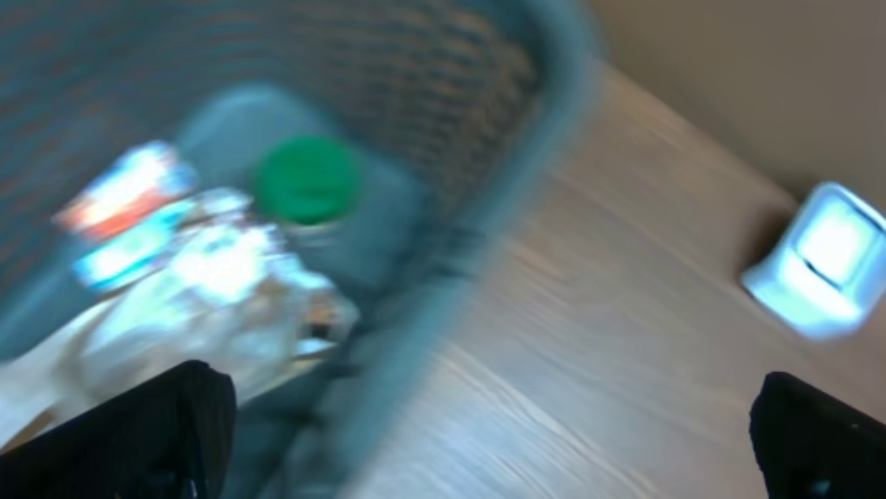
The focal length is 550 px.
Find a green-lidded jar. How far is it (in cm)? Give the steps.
Location: (309, 172)
Endpoints: (276, 220), (347, 146)
Apparent size = √((347 - 276)² + (220 - 146)²) = 103 px
Physical size ≈ 7.4 cm
Depth = focal length · physical size / apparent size = 550 · 7.4 / 103 = 39.5 cm
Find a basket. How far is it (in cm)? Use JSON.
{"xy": [223, 24], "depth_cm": 42.4}
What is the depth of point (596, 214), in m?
0.585
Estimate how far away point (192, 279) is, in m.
0.382
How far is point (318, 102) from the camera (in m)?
0.499
